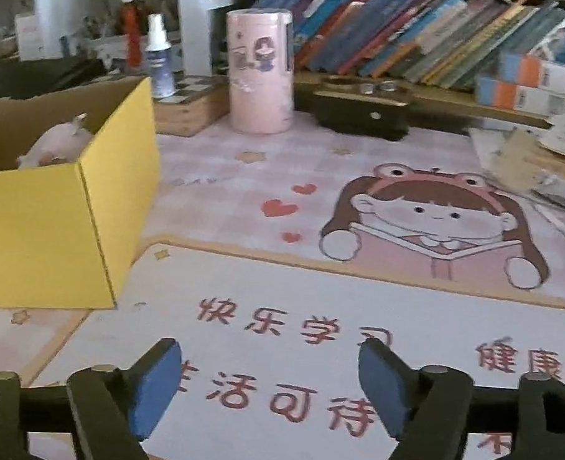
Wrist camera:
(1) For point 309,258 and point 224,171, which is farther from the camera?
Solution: point 224,171
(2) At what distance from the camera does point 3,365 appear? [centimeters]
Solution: 27.0 cm
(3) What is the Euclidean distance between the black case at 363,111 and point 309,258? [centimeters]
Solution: 28.9 cm
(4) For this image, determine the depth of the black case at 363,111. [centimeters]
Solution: 58.9 cm
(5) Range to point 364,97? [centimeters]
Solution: 58.1 cm
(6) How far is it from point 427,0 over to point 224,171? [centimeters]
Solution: 41.6 cm
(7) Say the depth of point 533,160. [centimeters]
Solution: 52.2 cm
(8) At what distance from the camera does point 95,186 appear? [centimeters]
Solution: 28.6 cm
